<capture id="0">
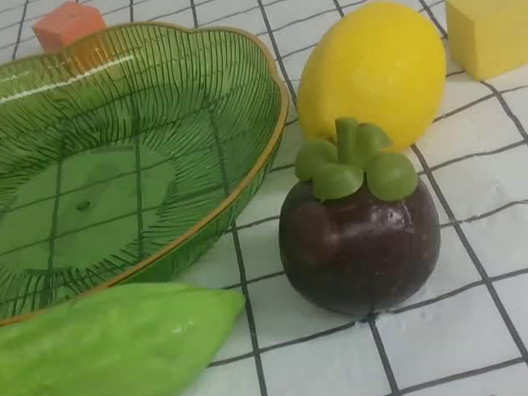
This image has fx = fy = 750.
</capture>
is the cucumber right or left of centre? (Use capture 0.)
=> left
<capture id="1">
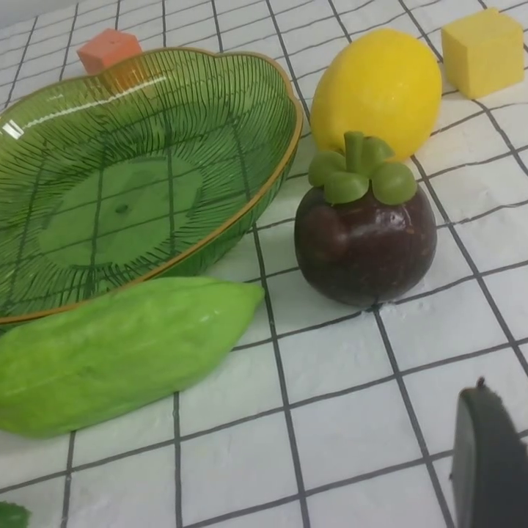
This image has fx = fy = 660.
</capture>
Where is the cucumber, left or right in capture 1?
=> left
